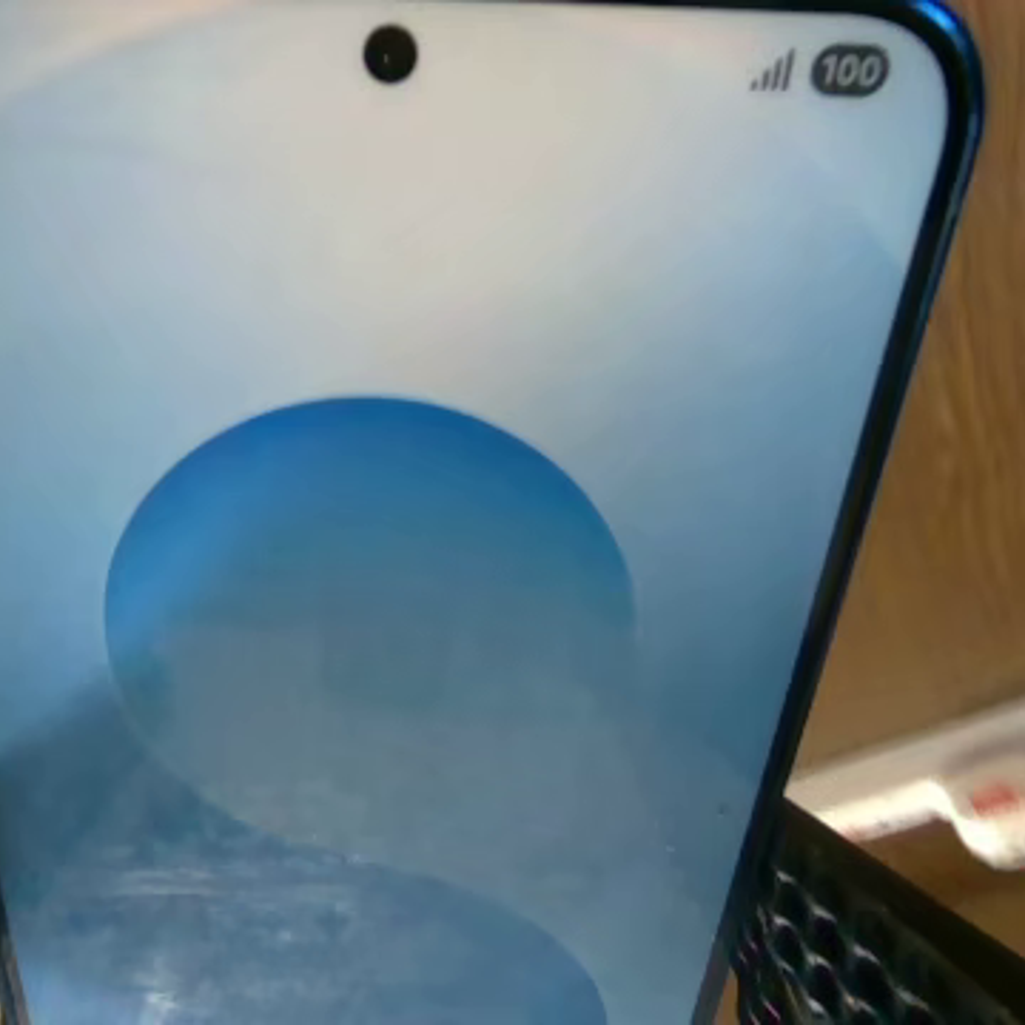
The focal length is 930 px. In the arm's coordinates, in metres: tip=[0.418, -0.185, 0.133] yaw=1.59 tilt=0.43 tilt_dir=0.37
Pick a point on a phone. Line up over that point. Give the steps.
Phone: at (391, 303)
Where the gripper would land: (374, 841)
Offset right in the picture ~ 0.004 m
Offset up in the picture ~ 0.055 m
Picture right, in the arm's axes = (cos(yaw), sin(yaw)) = (cos(1.59), sin(1.59)) = (-0.019, 1.000)
Picture up, in the arm's axes = (-sin(yaw), cos(yaw)) = (-1.000, -0.019)
Move = offset right * picture right + offset up * picture up = 0.004 * (-0.019, 1.000) + 0.055 * (-1.000, -0.019) = (-0.055, 0.003) m
Goal = tip + move = (0.418, -0.185) + (-0.055, 0.003) = (0.363, -0.182) m
Length of the move = sqrt((-0.055)**2 + 0.003**2) = 0.055 m
Lined up already (within 0.02 m)? 0.055 >= 0.02, so no
